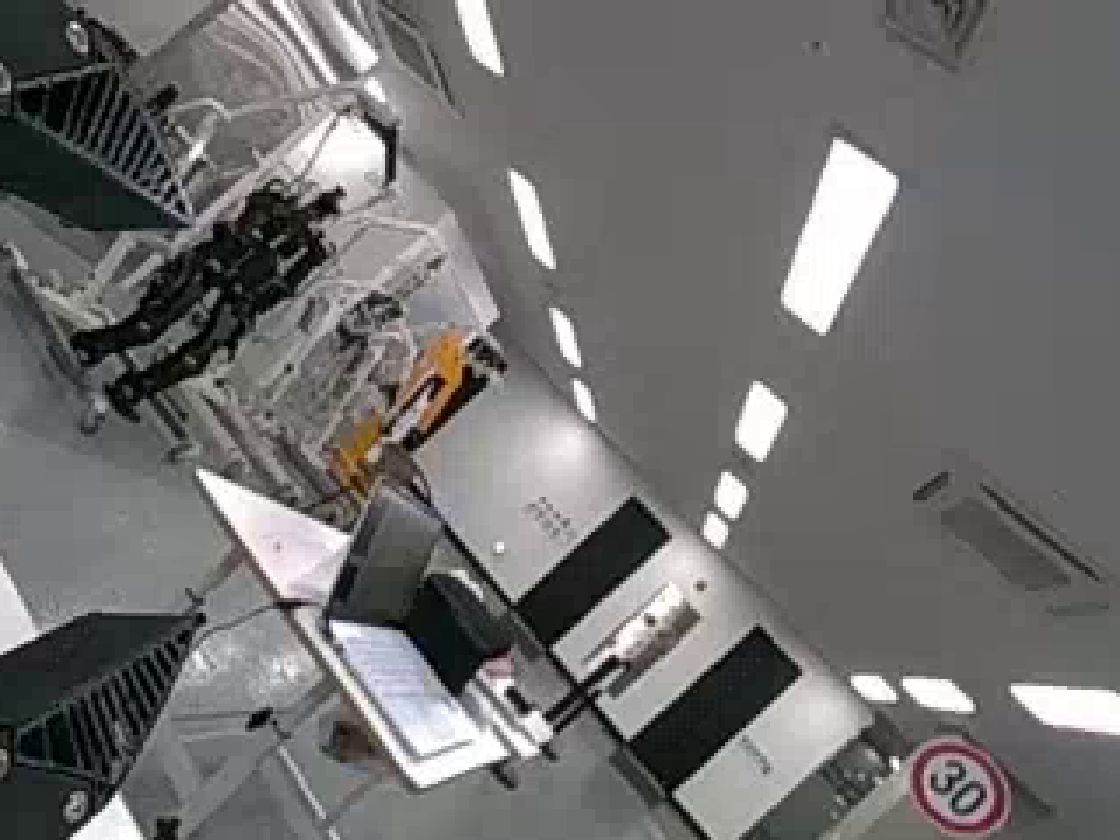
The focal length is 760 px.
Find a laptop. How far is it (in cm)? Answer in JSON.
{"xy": [397, 533], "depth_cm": 129.5}
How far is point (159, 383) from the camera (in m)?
3.369
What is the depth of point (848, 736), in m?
8.226
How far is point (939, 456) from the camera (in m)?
3.625
